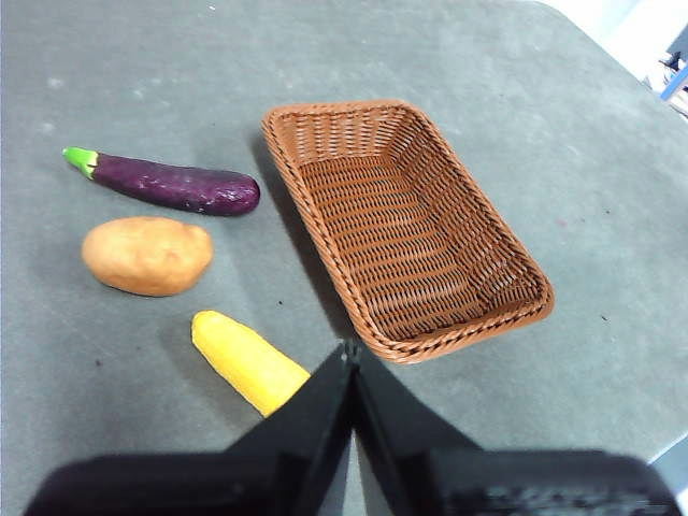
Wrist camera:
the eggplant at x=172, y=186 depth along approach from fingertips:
12 inches
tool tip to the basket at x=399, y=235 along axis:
15 inches
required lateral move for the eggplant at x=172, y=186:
left
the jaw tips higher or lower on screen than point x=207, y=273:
lower
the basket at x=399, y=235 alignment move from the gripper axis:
2 inches to the right; 3 inches down
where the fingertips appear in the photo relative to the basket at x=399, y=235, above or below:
below
